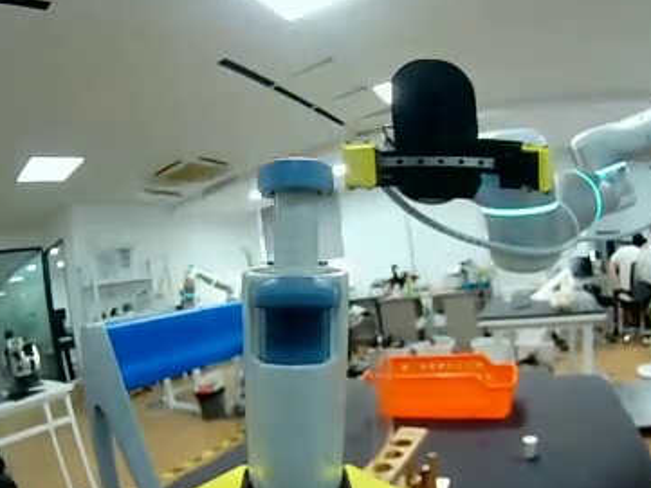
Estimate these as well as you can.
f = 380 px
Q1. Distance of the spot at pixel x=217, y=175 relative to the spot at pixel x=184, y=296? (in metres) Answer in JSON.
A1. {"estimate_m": 2.136}

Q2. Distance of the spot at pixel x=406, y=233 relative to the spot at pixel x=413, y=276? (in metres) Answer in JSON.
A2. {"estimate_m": 0.983}

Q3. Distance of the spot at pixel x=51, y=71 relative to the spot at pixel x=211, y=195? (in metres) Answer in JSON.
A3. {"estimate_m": 3.386}

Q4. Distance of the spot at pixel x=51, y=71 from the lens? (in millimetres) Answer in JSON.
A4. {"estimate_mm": 1785}

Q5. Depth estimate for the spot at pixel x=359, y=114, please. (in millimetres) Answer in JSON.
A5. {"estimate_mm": 3701}

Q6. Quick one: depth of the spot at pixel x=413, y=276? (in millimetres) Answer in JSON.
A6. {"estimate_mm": 4882}

